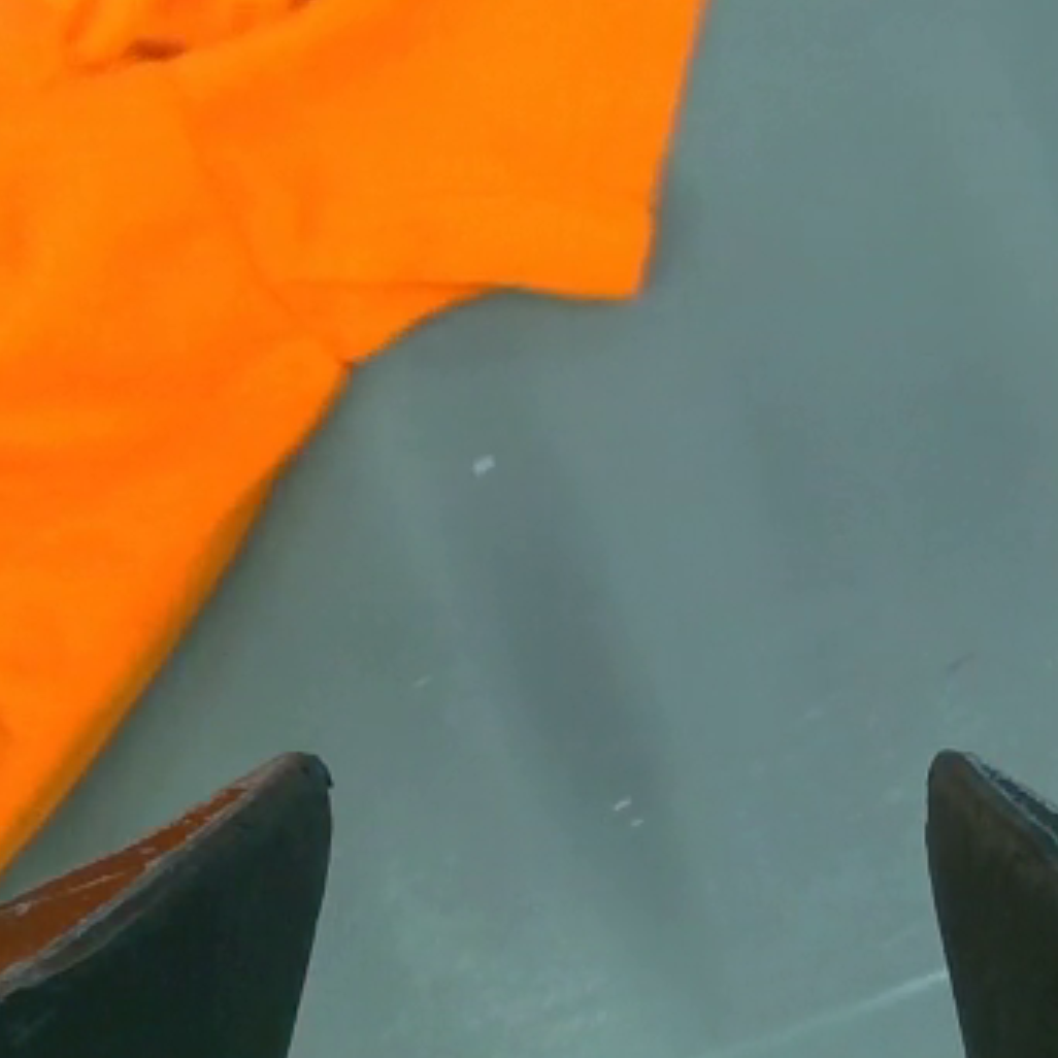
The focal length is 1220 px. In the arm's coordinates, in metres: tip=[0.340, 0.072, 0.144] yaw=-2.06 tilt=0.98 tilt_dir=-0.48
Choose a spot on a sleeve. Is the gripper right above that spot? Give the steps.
Sleeve: at (502, 109)
Where the gripper would land: (641, 764)
Error right in the image: about -0.033 m
Error up in the image: about 0.151 m
Image right, in the arm's axes = (cos(yaw), sin(yaw)) = (cos(-2.06), sin(-2.06)) = (-0.470, -0.883)
Image up, in the arm's axes = (-sin(yaw), cos(yaw)) = (0.883, -0.470)
Move = error right * image right + error up * image up = -0.033 * (-0.470, -0.883) + 0.151 * (0.883, -0.470) = (0.149, -0.042) m
Goal = tip + move = (0.340, 0.072) + (0.149, -0.042) = (0.489, 0.030) m
Length of the move = sqrt(0.149^2 + (-0.042)^2) = 0.155 m
Lined up (within 0.02 m)? 0.155 >= 0.02, so no
